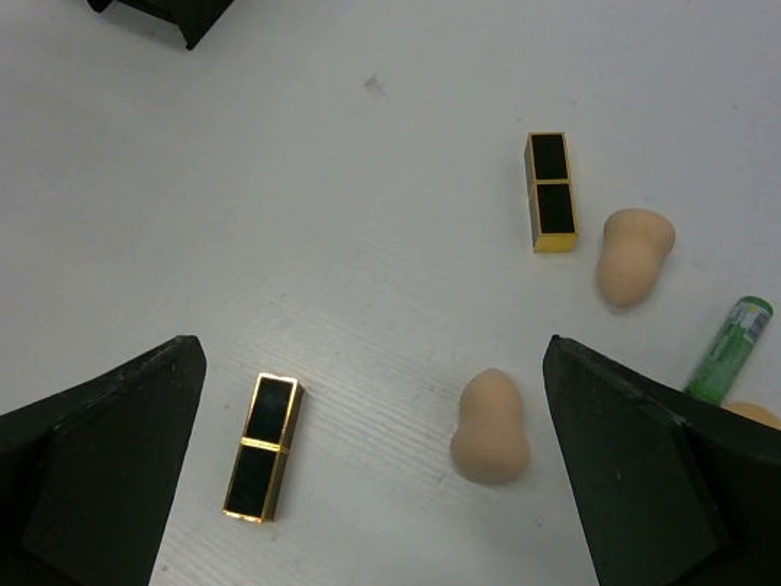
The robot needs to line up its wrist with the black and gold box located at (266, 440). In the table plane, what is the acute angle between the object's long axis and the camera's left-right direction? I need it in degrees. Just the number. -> 79
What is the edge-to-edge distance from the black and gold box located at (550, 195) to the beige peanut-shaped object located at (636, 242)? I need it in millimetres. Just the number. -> 14
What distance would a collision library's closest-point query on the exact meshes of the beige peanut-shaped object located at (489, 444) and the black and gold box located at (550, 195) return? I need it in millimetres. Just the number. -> 82
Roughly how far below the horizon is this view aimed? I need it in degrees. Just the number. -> 69
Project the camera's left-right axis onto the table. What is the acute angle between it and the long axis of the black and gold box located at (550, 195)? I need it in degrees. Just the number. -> 89
